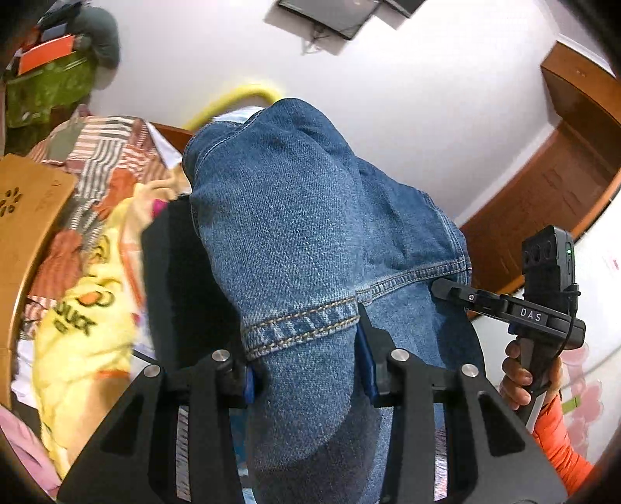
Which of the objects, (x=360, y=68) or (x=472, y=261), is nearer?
(x=360, y=68)

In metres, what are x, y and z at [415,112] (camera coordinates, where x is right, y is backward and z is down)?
(0.642, -1.174, -0.847)

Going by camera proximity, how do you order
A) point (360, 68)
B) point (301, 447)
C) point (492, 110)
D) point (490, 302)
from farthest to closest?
1. point (492, 110)
2. point (360, 68)
3. point (490, 302)
4. point (301, 447)

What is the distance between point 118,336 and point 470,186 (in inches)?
93.96

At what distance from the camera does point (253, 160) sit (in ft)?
0.348

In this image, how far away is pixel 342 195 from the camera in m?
0.107

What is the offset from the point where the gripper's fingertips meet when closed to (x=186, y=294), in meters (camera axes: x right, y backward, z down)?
(-0.123, -0.082, 0.009)

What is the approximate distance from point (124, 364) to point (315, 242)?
0.812 ft

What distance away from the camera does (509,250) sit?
154.5 cm

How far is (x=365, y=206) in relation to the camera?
0.200 meters

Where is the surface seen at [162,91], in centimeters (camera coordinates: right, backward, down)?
(-75.6, -83.4, -81.5)

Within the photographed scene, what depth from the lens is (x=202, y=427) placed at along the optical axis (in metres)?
0.047

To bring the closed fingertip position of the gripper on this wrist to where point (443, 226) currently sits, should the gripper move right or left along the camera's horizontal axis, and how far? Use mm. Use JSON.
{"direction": "right", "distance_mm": 124}

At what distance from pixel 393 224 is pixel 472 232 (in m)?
2.306

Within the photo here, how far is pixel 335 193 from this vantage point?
0.105m

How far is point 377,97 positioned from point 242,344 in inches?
55.16

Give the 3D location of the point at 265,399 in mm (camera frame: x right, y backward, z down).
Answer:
(-16, -74, 54)

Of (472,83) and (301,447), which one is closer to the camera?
(301,447)

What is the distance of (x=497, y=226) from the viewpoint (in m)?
1.686

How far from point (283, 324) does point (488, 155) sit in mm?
2198

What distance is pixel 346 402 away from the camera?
7.8cm

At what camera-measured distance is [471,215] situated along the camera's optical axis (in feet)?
6.469

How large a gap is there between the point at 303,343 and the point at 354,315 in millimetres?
24

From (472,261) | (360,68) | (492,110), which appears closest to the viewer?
(360,68)

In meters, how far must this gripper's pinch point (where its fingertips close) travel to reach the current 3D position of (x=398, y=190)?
0.154

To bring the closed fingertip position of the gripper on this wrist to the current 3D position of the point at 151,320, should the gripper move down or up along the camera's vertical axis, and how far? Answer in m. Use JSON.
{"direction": "down", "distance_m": 0.040}
